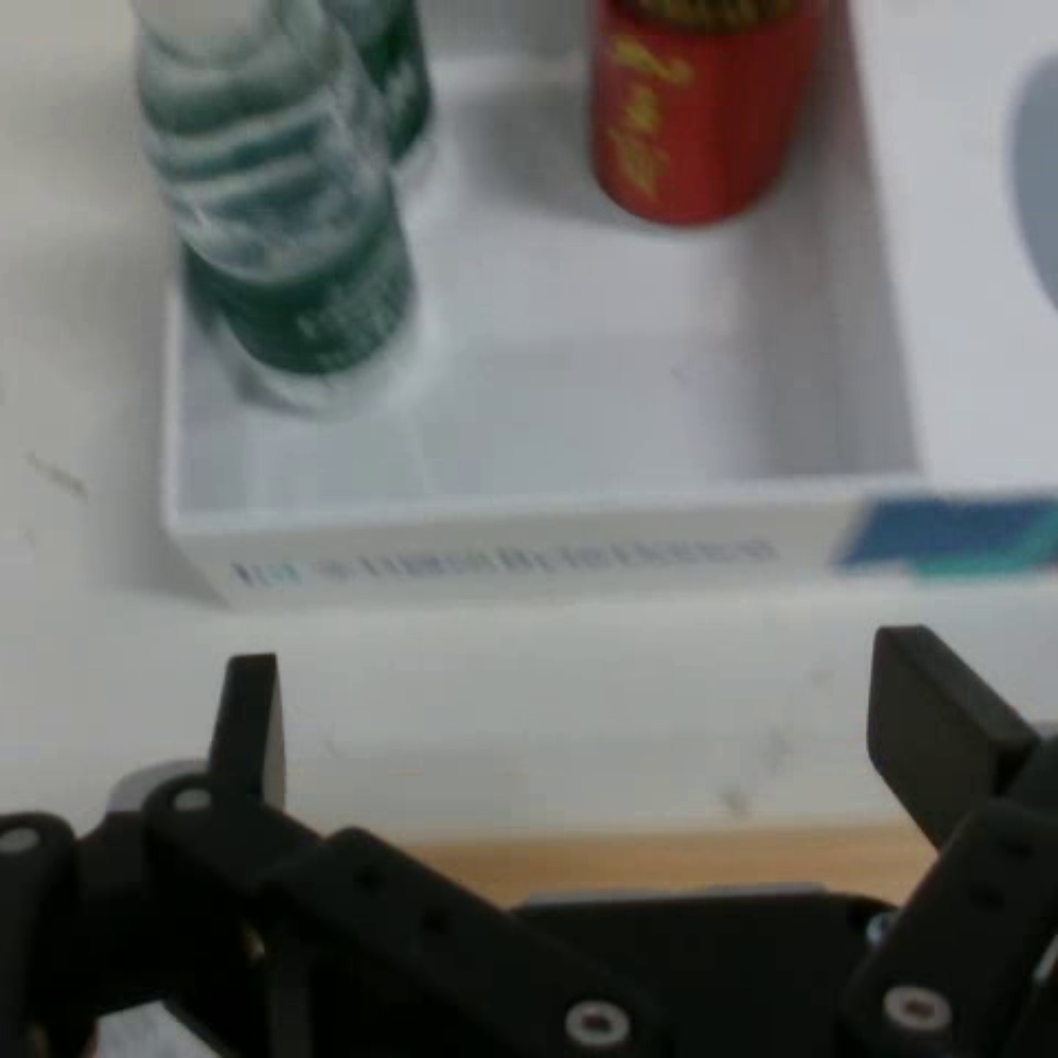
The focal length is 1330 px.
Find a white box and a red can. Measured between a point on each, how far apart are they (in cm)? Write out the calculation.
White box: at (530, 554), depth ≈ 37.0 cm
Red can: at (695, 113), depth ≈ 37.8 cm
Gap across the image ≈ 13.3 cm
Depth gap = 37.8 - 37.0 = 0.8 cm
Total distance = √(gap across the image² + depth gap²) = √(13.3² + 0.8²) = 13.3 cm
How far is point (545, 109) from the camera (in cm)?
46.5
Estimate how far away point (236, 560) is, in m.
0.373
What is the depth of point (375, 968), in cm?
10.6
